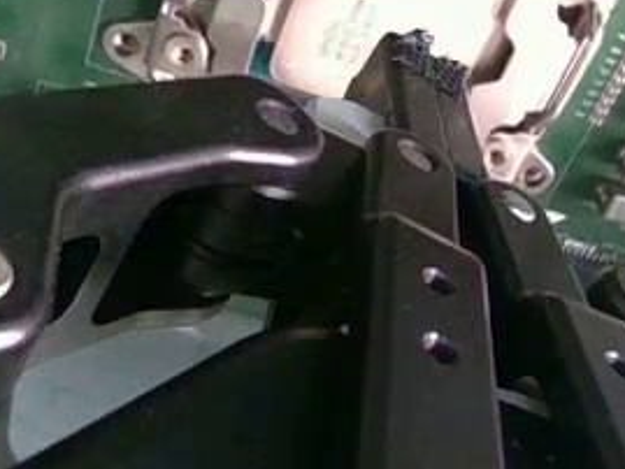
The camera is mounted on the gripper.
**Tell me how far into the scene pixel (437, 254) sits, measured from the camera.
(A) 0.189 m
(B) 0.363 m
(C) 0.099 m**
(C) 0.099 m

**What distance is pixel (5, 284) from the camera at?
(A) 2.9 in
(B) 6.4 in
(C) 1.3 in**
(A) 2.9 in

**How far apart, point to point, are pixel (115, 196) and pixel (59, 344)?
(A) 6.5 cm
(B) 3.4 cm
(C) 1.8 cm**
(C) 1.8 cm

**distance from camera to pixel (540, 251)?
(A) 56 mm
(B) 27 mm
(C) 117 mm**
(C) 117 mm

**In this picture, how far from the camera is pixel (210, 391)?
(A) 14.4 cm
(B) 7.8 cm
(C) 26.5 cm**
(B) 7.8 cm

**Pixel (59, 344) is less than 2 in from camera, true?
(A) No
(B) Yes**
(A) No

